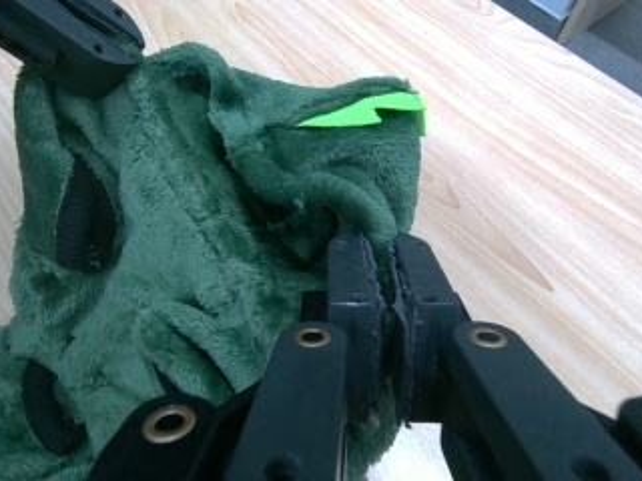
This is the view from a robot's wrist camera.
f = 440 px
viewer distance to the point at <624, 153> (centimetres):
29.2
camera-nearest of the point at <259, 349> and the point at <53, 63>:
point at <259, 349>
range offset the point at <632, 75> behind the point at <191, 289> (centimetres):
112.3
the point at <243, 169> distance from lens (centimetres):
11.8
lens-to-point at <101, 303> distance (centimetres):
13.7
